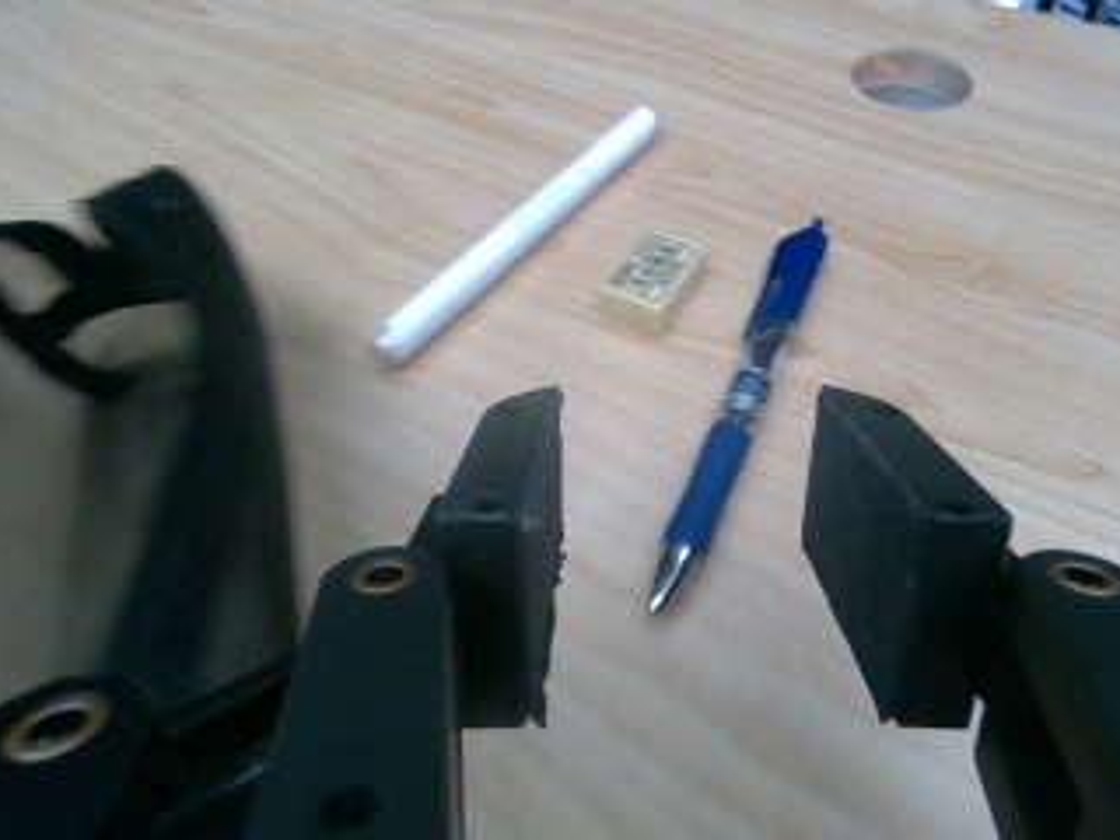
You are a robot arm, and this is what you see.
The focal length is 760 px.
- To push the blue pen located at (x=799, y=250) toward the white pen located at (x=484, y=260), which side of the blue pen located at (x=799, y=250) does my hand go on, right or left, from the camera's view?
(a) right (b) left
- (a)
- Suppose the blue pen located at (x=799, y=250) gets towed away from the white pen located at (x=484, y=260). Which side of the blue pen located at (x=799, y=250) is at the back, right or left?
(a) right (b) left
- (b)
